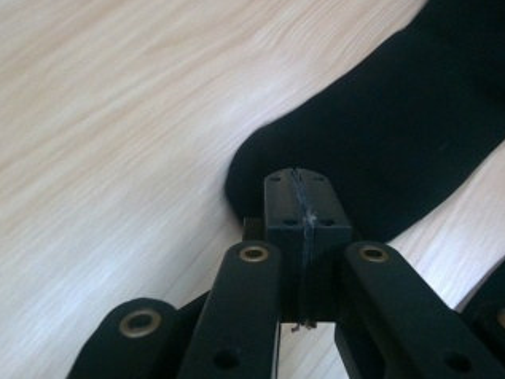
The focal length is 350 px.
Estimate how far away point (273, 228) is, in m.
0.083
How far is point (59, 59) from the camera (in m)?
0.187
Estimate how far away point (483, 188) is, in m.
0.164
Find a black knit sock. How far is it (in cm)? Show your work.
Location: (395, 132)
Edge pixels: (362, 63), (456, 187)
Size in pixels = sqrt((456 - 362)^2 + (187 - 63)^2) = 156 px
Actual size: about 8.2 cm
Depth = focal length * actual size / size in pixels = 350 * 8.2 / 156 = 18.4 cm
